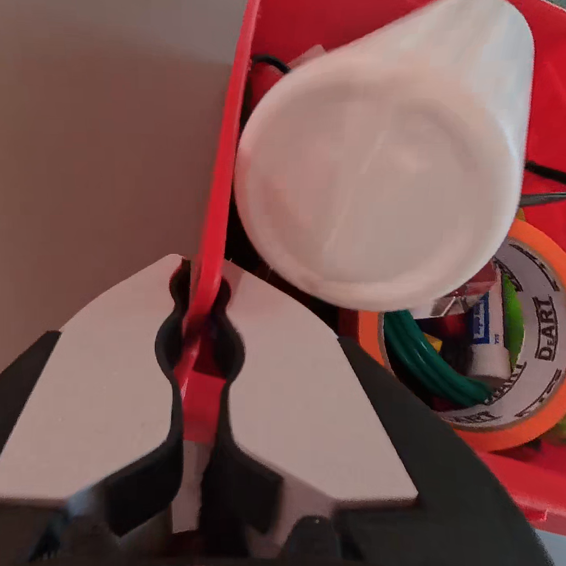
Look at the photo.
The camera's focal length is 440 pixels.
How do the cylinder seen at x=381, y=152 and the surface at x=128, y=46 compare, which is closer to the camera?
The cylinder seen at x=381, y=152
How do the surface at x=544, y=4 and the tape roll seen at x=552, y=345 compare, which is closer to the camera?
The tape roll seen at x=552, y=345
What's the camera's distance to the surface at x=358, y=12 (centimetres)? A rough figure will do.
~30 cm
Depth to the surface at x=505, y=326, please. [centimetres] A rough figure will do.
~22 cm
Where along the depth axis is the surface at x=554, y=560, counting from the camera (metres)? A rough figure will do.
~0.23 m
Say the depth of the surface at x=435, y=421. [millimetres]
~82 mm
